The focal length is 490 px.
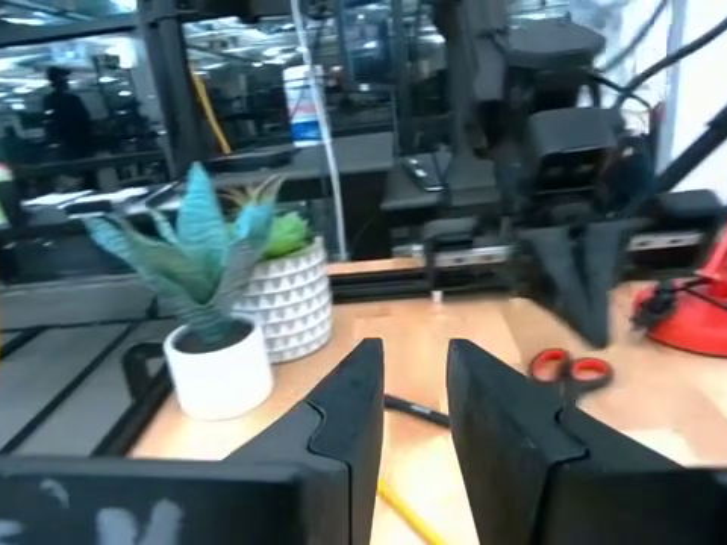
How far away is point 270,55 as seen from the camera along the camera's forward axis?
9.475ft

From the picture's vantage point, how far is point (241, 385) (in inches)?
19.13

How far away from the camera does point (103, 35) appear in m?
3.068

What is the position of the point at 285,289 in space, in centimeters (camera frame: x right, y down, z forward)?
(-8.8, 2.0, 54.8)

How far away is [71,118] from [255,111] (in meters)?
1.288

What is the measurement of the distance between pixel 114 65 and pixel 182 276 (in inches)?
130.70

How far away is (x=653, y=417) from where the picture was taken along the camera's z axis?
1.387ft

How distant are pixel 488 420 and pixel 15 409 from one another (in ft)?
8.594

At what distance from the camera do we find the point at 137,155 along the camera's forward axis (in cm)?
318.5

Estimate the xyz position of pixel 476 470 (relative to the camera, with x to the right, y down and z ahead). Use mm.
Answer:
(19, 33, 82)

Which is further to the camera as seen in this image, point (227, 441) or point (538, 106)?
point (227, 441)

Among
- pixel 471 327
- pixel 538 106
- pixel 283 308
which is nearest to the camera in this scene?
pixel 538 106

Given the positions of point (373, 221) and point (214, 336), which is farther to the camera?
point (373, 221)

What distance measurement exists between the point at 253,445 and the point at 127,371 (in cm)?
59.3

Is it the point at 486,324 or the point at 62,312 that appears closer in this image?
the point at 486,324

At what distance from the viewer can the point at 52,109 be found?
124.77 inches

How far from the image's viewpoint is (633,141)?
12.11 inches

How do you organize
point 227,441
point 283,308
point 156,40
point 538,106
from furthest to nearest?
point 156,40 → point 283,308 → point 227,441 → point 538,106

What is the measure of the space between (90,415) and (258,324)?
188.2cm

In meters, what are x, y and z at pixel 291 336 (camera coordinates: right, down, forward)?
(-0.084, 0.075, 0.568)

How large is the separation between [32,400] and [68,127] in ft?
6.280

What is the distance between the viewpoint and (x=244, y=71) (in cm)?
290.1

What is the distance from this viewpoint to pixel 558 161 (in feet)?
1.029
